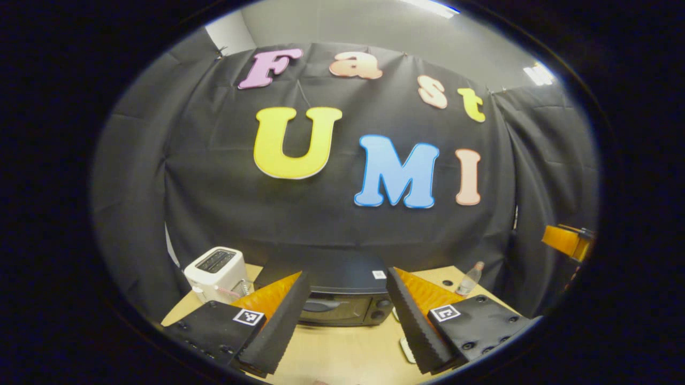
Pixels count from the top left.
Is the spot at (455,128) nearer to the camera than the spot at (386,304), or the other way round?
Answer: the spot at (386,304)
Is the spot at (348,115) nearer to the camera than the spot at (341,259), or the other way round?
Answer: the spot at (341,259)
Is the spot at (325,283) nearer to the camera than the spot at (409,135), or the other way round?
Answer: the spot at (325,283)
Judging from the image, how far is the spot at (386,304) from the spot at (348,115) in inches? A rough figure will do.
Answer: 28 inches
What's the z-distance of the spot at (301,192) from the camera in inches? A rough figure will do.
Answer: 24 inches
